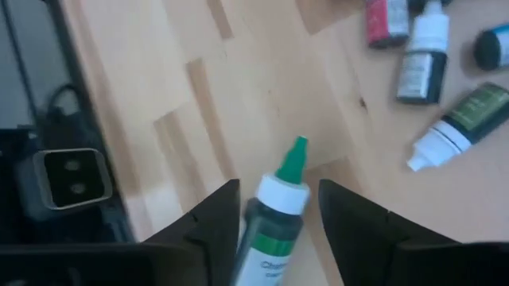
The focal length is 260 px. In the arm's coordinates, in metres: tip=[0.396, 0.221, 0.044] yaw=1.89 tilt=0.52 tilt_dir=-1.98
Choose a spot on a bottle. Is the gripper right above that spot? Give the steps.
Bottle: at (273, 218)
Where the gripper would land: (297, 178)
Offset right in the image ≈ -0.010 m
Offset up in the image ≈ -0.021 m
Image right, in the arm's axes = (cos(yaw), sin(yaw)) = (cos(1.89), sin(1.89)) = (-0.314, 0.949)
Image up, in the arm's axes = (-sin(yaw), cos(yaw)) = (-0.949, -0.314)
Move = offset right · image right + offset up · image up = -0.010 · (-0.314, 0.949) + (-0.021) · (-0.949, -0.314) = (0.023, -0.003) m
New position = tip + move = (0.396, 0.221) + (0.023, -0.003) = (0.419, 0.218) m
Length of the move = √(0.023² + (-0.003)²) = 0.023 m
Lined up (within 0.02 m)? 0.023 ≥ 0.02, so no
